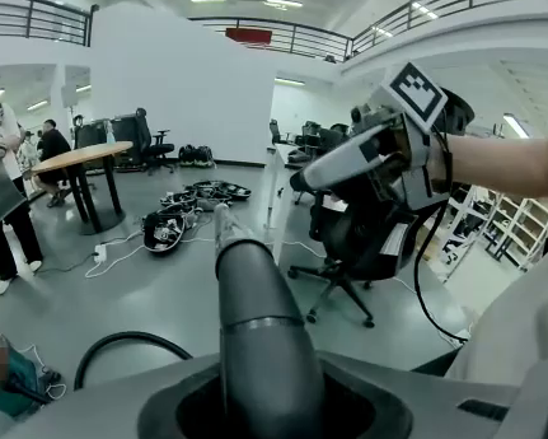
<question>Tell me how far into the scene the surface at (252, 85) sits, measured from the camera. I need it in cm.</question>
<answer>It's 354.1 centimeters away.</answer>
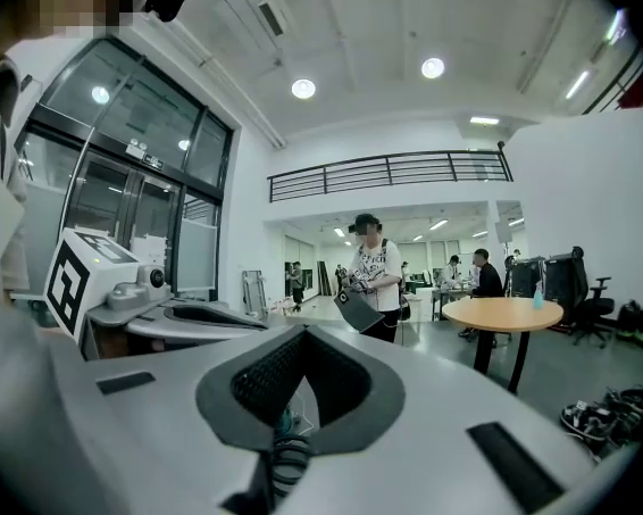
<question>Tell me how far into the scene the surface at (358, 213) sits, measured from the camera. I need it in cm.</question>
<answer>It's 391.2 centimeters away.</answer>
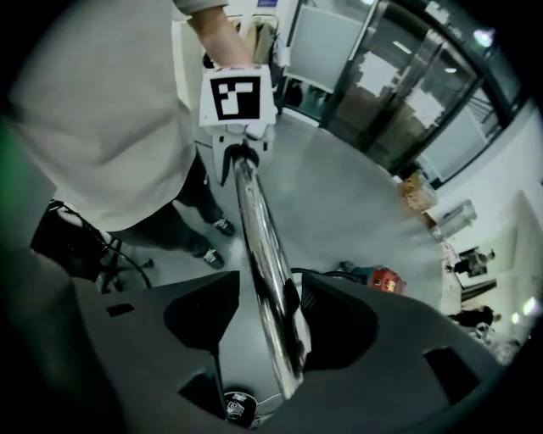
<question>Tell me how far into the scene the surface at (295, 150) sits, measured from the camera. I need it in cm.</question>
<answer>It's 160.0 centimeters away.</answer>
